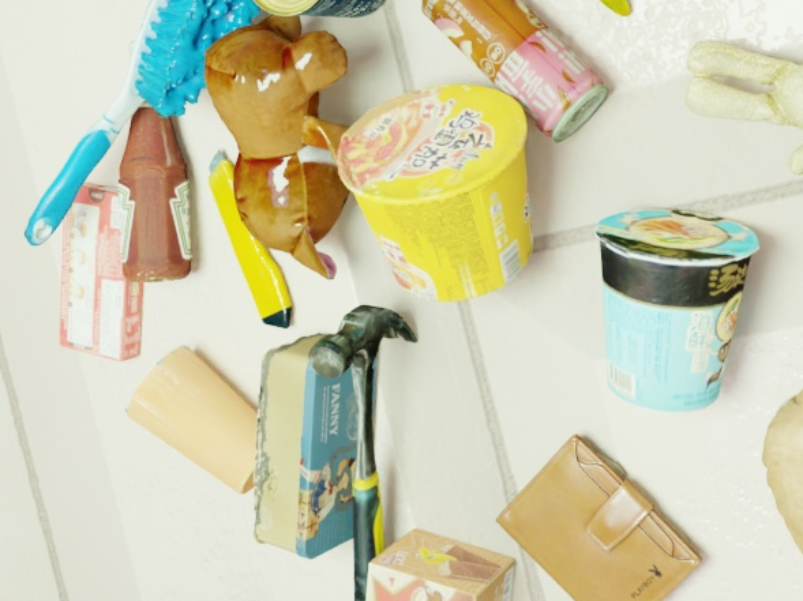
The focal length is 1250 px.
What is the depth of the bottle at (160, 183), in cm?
106.9
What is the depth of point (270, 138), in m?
0.906
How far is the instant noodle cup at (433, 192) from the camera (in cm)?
90.2
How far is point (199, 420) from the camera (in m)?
1.029
